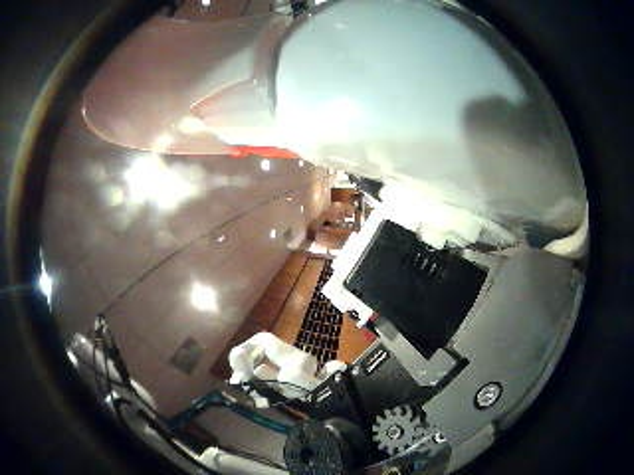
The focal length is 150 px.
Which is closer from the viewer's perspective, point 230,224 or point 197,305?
point 197,305

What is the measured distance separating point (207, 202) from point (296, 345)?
9.960 ft

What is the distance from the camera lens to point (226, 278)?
2362mm

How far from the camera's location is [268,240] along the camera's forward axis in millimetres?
3447

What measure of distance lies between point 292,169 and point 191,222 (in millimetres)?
2996

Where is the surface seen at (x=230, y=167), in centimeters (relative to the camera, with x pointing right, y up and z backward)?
(-143.0, 111.6, -215.4)

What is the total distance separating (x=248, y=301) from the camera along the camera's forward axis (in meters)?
2.94

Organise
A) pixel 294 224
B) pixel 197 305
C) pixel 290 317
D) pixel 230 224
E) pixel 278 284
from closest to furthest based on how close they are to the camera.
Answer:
1. pixel 197 305
2. pixel 230 224
3. pixel 290 317
4. pixel 278 284
5. pixel 294 224

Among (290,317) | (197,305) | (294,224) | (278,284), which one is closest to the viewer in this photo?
(197,305)

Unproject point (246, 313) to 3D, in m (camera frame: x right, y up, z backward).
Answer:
(-1.540, -1.739, -2.869)

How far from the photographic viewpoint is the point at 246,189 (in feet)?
8.45

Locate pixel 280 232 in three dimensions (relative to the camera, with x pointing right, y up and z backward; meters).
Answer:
(-0.968, 0.048, -3.902)

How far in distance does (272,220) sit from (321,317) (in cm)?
252.9

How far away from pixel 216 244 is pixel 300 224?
305.0 cm

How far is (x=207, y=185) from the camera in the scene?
5.946ft

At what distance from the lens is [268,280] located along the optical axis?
142.90 inches

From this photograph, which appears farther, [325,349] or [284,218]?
[284,218]

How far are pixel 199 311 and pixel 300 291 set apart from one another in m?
2.37

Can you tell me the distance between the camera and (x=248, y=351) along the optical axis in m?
0.39

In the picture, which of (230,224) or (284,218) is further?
(284,218)

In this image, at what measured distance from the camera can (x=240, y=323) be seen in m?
2.69

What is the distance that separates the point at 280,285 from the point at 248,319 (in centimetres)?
117.2

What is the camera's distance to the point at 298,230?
4.88m
